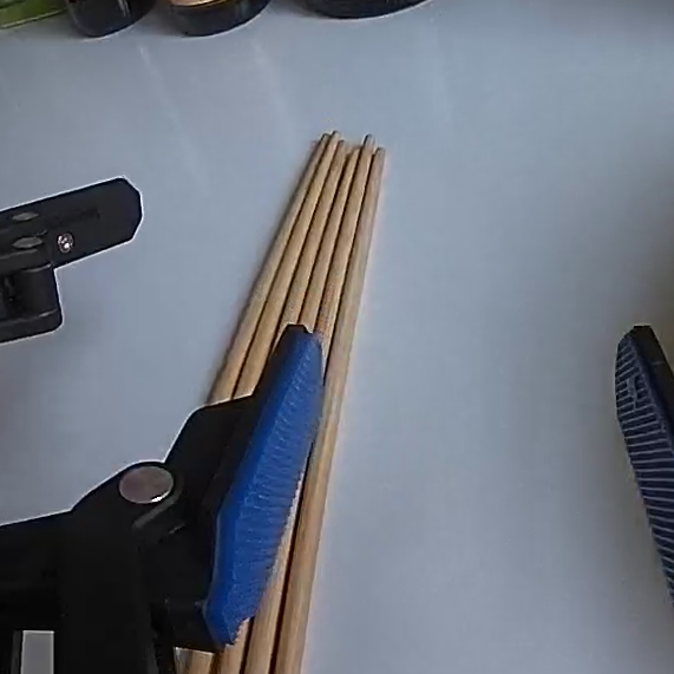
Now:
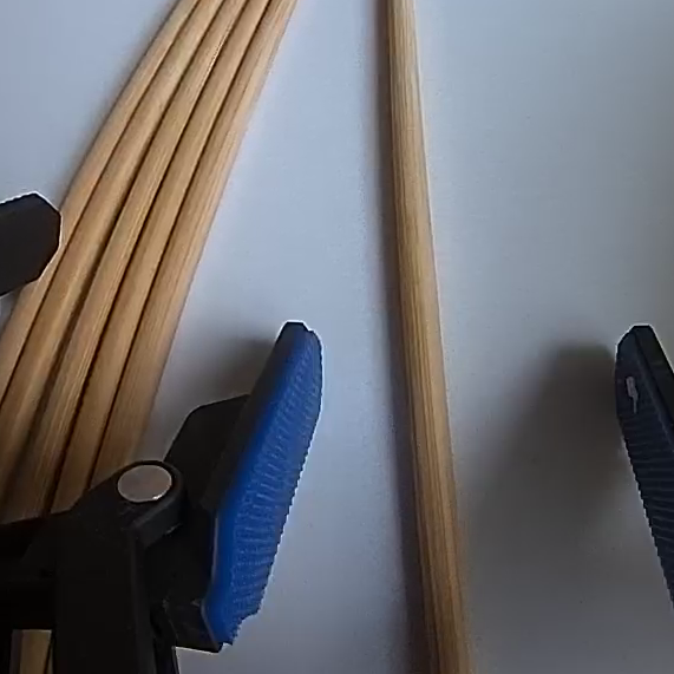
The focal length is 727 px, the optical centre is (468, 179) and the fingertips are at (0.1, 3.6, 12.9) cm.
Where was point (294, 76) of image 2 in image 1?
[369, 306]
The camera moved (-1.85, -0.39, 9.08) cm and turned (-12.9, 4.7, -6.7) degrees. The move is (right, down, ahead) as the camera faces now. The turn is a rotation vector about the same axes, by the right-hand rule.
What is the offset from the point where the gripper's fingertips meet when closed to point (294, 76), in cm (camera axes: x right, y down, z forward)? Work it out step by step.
In image 1: (369, 306)
Lens distortion: too large to triangulate
Depth: about 16.8 cm
Right of the camera = (x - centre x) * depth / focal length = (294 - 468) * 16.8 / 727 = -4.0 cm
Down from the camera = (y - centre y) * depth / focal length = (76 - 179) * 16.8 / 727 = -2.4 cm
Offset = (right, down, depth) - fingertips = (-4.0, -2.4, 16.8) - (0.1, 3.6, 12.9) = (-4.1, -6.0, 3.9) cm
Is that point where the fingertips would close? no
